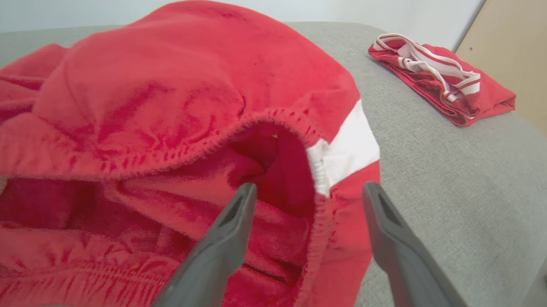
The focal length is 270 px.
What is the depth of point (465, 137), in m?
0.308
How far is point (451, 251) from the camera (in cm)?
20.0
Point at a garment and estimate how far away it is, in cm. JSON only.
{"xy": [467, 96], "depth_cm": 30.1}
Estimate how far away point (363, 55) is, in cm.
37.5
